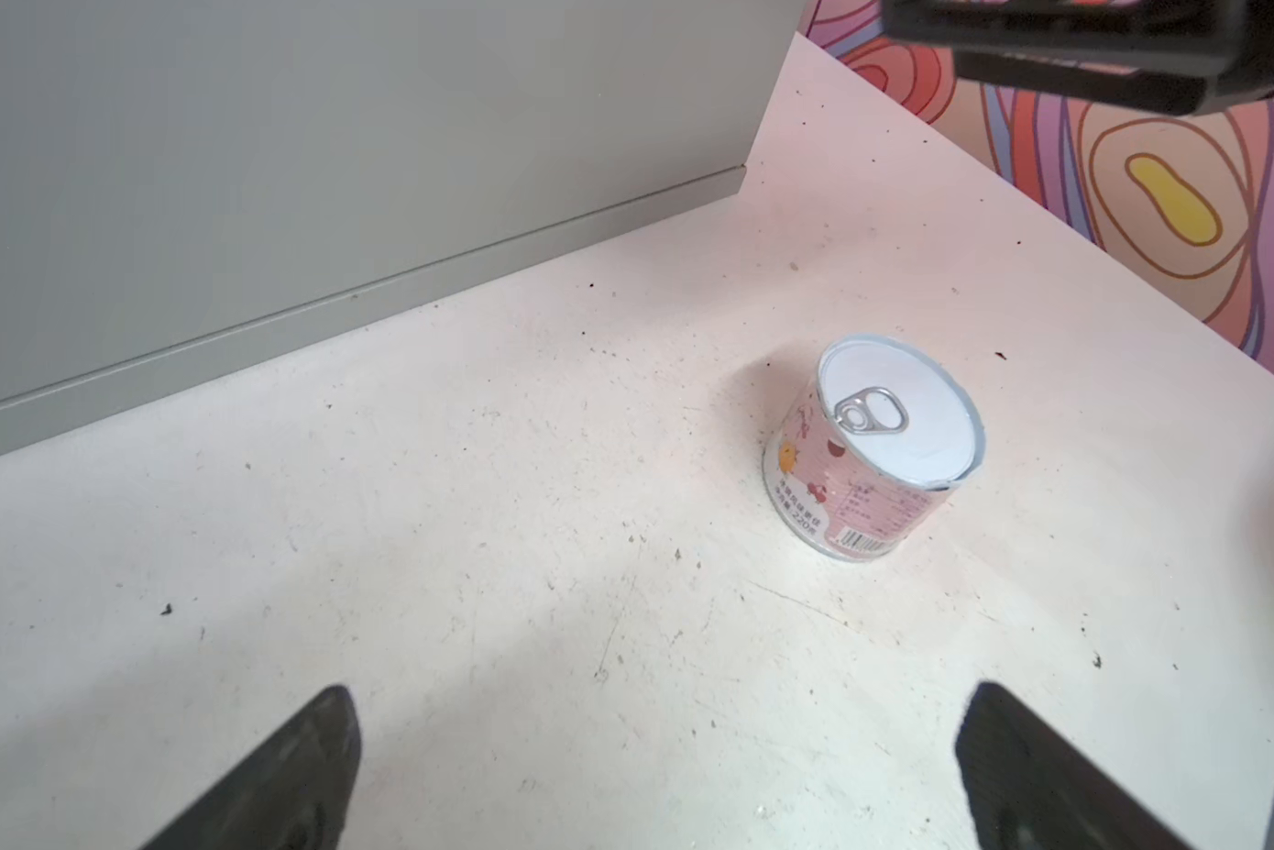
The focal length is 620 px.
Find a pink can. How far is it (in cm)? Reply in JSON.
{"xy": [875, 446], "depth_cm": 24.0}
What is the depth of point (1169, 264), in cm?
56.1
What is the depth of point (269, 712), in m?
0.189
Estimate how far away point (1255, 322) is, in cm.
53.0
